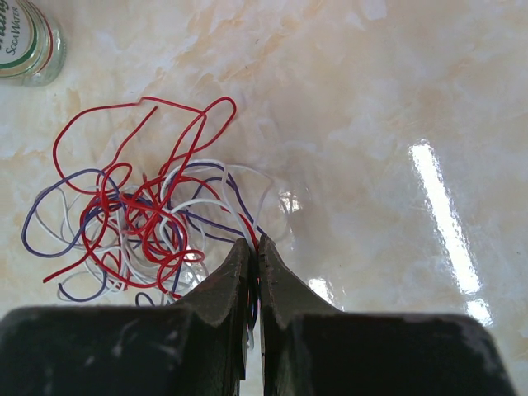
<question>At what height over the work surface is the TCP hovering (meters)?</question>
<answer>I'd estimate 0.060 m.</answer>
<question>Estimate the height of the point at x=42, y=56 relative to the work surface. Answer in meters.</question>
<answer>Its height is 0.022 m.</answer>
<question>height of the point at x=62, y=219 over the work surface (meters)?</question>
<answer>It's 0.000 m up.</answer>
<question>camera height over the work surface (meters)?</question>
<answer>It's 0.200 m up.</answer>
